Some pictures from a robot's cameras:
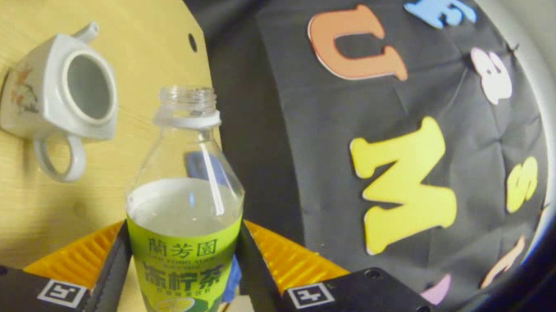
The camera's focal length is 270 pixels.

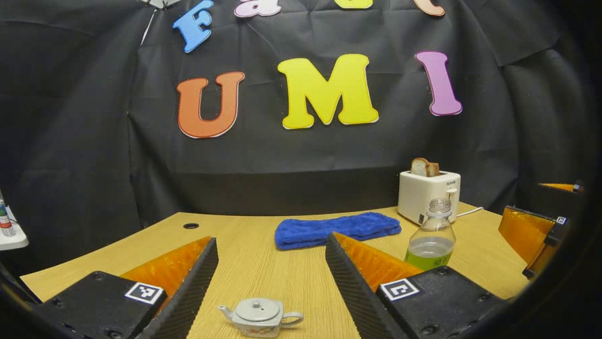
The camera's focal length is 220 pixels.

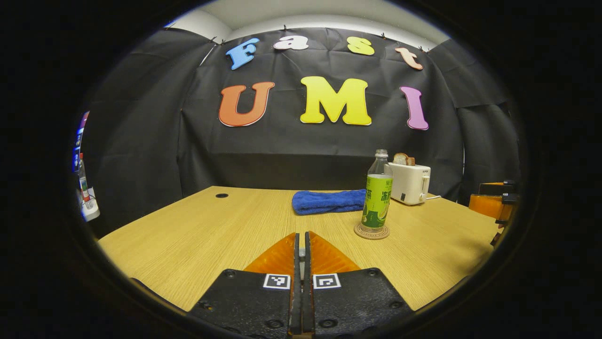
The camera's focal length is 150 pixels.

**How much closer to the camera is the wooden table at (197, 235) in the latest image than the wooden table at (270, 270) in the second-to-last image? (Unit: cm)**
15.2 cm.

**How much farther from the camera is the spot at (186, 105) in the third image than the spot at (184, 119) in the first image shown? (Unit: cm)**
49.5 cm.

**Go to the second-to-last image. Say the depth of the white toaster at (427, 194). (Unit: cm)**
47.5 cm.

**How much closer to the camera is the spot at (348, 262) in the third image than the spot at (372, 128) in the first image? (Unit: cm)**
66.1 cm.

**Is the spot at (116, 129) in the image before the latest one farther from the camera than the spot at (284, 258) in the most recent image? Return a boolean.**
True

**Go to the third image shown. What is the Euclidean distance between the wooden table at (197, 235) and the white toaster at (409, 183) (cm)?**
62.0 cm.

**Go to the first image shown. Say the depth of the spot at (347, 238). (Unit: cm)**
66.0 cm.

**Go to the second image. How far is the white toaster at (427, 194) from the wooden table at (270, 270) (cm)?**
41.2 cm.

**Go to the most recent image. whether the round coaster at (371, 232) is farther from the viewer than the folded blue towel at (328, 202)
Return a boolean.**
False

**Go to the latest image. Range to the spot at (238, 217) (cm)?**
36.8 cm.

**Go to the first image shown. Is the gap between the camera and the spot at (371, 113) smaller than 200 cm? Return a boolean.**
True

